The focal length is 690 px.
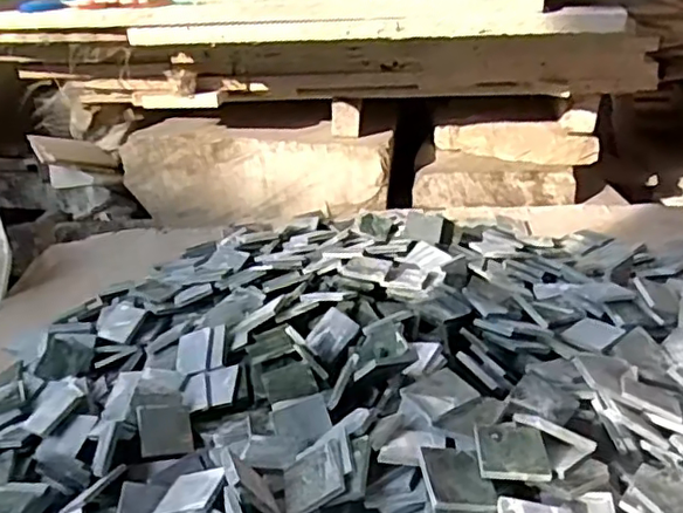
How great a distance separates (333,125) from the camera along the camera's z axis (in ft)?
3.576

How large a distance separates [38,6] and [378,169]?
51.4 cm

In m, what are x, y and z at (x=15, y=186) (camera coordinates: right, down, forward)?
(-0.604, -0.129, 1.273)

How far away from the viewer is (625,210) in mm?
1039

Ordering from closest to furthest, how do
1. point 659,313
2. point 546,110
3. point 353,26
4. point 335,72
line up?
point 659,313, point 353,26, point 335,72, point 546,110

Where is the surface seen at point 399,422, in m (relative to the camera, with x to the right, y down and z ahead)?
(0.046, 0.132, 0.548)

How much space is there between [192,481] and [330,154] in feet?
2.069

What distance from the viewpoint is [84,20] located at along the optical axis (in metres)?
0.842

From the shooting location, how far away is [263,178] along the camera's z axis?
1.098 meters

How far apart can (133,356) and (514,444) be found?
0.454m

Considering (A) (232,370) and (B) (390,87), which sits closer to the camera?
(A) (232,370)

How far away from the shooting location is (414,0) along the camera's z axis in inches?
30.10

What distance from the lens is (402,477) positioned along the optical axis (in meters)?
0.497

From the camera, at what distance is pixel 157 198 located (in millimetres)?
1130

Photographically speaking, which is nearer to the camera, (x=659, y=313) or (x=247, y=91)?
(x=659, y=313)

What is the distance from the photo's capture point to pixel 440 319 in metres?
0.700

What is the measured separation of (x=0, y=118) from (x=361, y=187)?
715 mm

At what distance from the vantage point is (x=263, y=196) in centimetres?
111.0

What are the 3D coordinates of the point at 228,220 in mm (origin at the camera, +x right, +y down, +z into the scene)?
(-183, -58, 1111)

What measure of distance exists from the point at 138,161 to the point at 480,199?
0.553 meters

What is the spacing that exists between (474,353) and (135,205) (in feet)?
2.601

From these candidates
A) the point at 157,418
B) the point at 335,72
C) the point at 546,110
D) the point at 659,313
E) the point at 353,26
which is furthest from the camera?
the point at 546,110

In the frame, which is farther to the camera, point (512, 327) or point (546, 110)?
point (546, 110)
